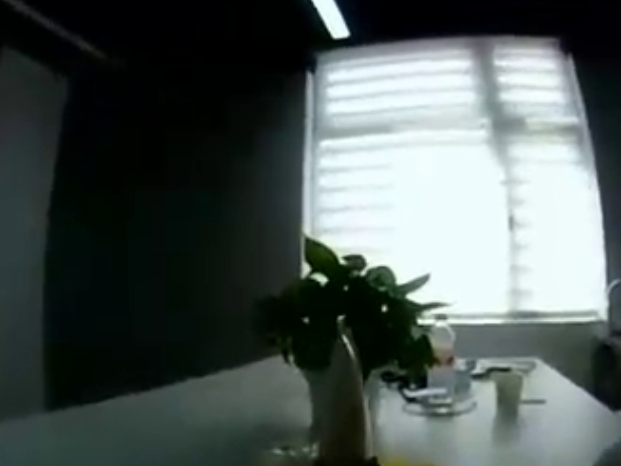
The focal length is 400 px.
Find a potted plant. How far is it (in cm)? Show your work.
Position in the image: (344, 293)
Opposite edges: (282, 351), (429, 280)
Size in pixels = sqrt((429 - 282)^2 + (351 - 280)^2) = 163 px
Actual size: about 32.5 cm
Distance = focal length * actual size / size in pixels = 400 * 32.5 / 163 = 79.8 cm
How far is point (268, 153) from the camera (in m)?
2.48
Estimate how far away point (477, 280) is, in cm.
218.5
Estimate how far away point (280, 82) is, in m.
2.52
